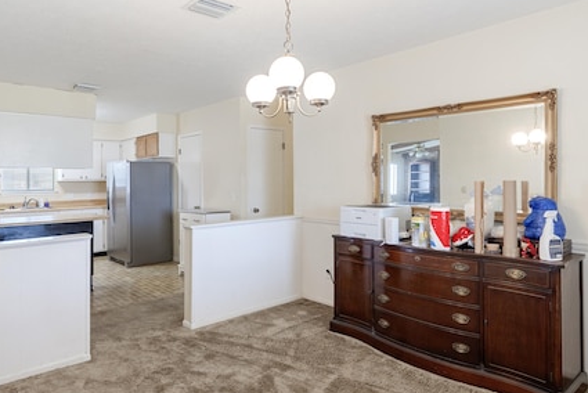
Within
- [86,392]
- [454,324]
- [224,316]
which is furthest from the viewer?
[224,316]

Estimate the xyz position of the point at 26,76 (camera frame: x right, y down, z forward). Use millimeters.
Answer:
(-2971, -1329, 4157)

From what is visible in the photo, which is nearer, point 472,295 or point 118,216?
point 472,295

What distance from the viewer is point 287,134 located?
6042 mm

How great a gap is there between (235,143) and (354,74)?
2.02 m

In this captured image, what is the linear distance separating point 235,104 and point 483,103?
314 centimetres

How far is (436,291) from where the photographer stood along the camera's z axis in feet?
10.1

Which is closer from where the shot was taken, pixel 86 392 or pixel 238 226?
pixel 86 392

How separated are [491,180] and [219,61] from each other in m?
2.55

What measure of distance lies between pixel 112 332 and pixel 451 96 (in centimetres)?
349

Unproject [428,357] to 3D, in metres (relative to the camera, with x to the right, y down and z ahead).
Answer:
(0.90, 1.11, 3.09)

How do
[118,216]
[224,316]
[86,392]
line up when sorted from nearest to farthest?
[86,392] < [224,316] < [118,216]

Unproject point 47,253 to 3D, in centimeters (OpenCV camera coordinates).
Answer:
(-175, 41, 274)

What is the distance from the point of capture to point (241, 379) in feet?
9.17

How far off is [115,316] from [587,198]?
3.93 metres

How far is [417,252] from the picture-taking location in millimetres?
3159

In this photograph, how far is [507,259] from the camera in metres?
2.79

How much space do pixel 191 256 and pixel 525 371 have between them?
2519mm

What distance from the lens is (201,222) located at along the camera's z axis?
542 cm

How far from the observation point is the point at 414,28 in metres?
3.22

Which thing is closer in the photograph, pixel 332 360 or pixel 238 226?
pixel 332 360

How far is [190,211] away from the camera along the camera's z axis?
571cm

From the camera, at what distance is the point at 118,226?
649cm
